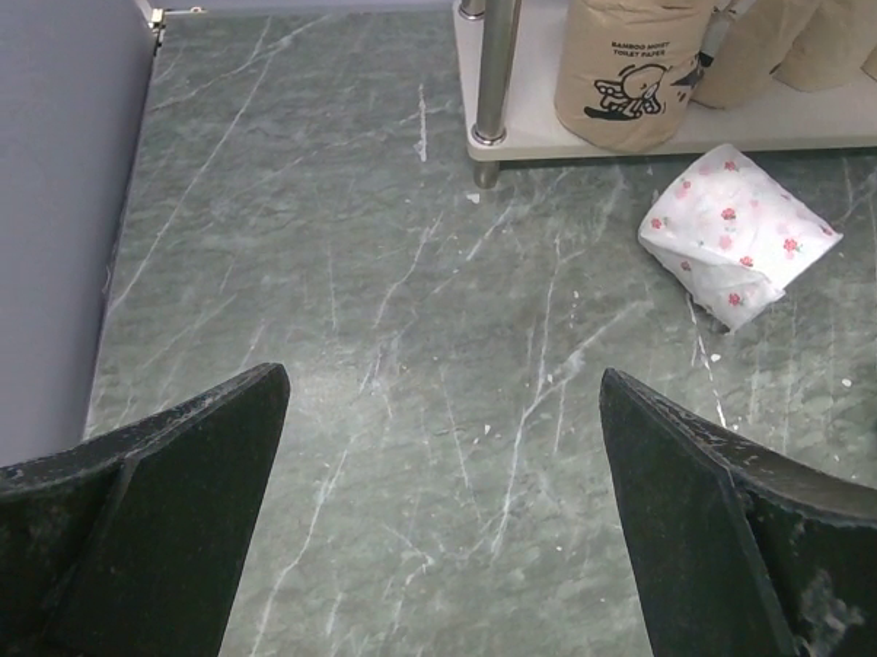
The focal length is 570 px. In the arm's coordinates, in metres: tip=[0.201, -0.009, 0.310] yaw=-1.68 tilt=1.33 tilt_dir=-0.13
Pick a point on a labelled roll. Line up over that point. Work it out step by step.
Labelled roll: at (634, 45)
Spot straight below the gripper: (445, 518)
Error right in the image ≈ 0.122 m
Error up in the image ≈ 0.298 m
Image right, in the arm's axes = (cos(yaw), sin(yaw)) = (cos(-1.68), sin(-1.68)) = (-0.109, -0.994)
Image up, in the arm's axes = (-sin(yaw), cos(yaw)) = (0.994, -0.109)
Move = error right * image right + error up * image up = 0.122 * (-0.109, -0.994) + 0.298 * (0.994, -0.109) = (0.283, -0.154) m
New position = tip + move = (0.201, -0.009) + (0.283, -0.154) = (0.484, -0.163) m
Length of the move = sqrt(0.283^2 + (-0.154)^2) = 0.322 m
Already lined up (within 0.02 m)? 0.322 >= 0.02, so no
